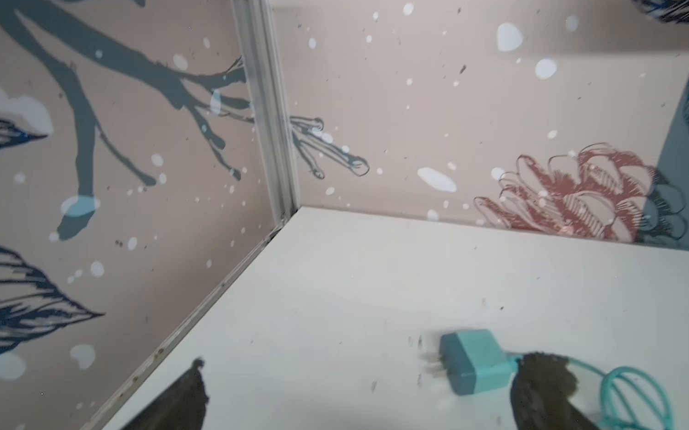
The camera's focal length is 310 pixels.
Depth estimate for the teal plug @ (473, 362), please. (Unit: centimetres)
24.9 cm
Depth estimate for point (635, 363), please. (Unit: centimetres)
26.3 cm
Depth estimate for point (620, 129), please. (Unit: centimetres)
38.5 cm
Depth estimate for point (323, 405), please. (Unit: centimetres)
26.0 cm
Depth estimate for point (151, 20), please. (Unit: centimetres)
33.2 cm
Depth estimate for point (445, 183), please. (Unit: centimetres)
49.0 cm
